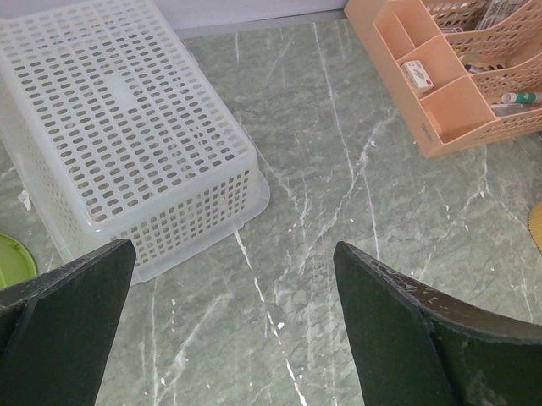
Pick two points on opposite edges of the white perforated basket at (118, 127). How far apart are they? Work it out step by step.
Physical size ≈ 25.1 cm
Edge pixels: (20, 177), (205, 77)
Size in pixels = √((205 - 20)² + (177 - 77)²) = 210 px
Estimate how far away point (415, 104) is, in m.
0.57
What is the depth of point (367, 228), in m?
0.51
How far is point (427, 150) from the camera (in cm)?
57.5
